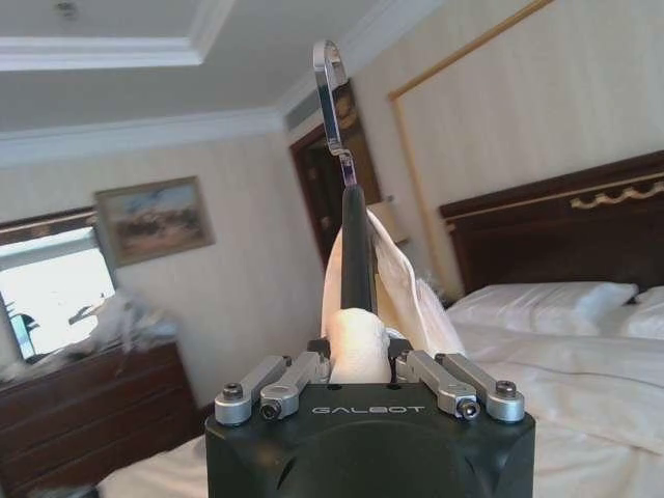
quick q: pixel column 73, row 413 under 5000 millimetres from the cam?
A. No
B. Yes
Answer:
B.
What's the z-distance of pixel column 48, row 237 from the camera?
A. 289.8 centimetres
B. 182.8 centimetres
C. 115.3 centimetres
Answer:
A.
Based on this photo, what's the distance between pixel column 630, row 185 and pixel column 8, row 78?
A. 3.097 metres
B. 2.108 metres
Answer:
A.
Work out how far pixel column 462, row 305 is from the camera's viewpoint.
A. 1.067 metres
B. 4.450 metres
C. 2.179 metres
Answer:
C.
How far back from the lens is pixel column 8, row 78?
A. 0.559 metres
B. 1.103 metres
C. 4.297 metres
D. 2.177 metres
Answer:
D.
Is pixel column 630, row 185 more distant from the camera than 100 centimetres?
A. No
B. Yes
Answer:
B.
